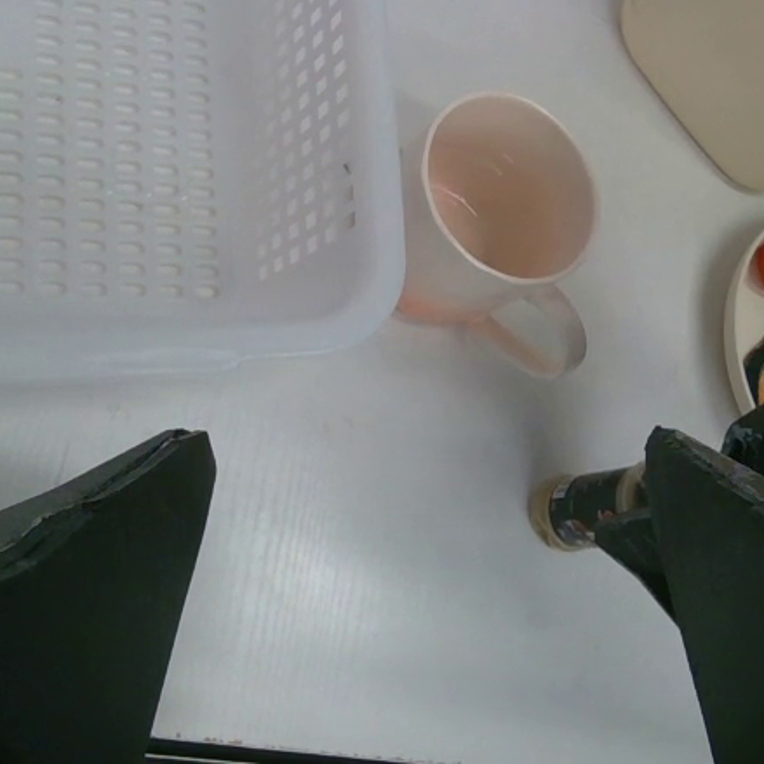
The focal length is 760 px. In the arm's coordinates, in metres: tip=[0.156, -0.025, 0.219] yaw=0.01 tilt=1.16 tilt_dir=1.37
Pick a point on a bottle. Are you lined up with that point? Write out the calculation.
Bottle: pixel (573, 509)
Going straight down, the gripper lands at: (229, 496)
Gap right in the image ≈ 0.157 m
Gap up in the image ≈ -0.004 m
Image right, in the arm's axes = (cos(yaw), sin(yaw)) = (cos(0.01), sin(0.01)) = (1.000, 0.010)
Image up, in the arm's axes = (-sin(yaw), cos(yaw)) = (-0.010, 1.000)
Move = gap right × image right + gap up × image up = 0.157 × (1.000, 0.010) + (-0.004) × (-0.010, 1.000) = (0.157, -0.002) m
New position = tip + move = (0.156, -0.025) + (0.157, -0.002) = (0.313, -0.027) m
Distance to move = √(0.157² + (-0.002)²) = 0.157 m
Lined up (within 0.02 m)? 0.157 ≥ 0.02, so no
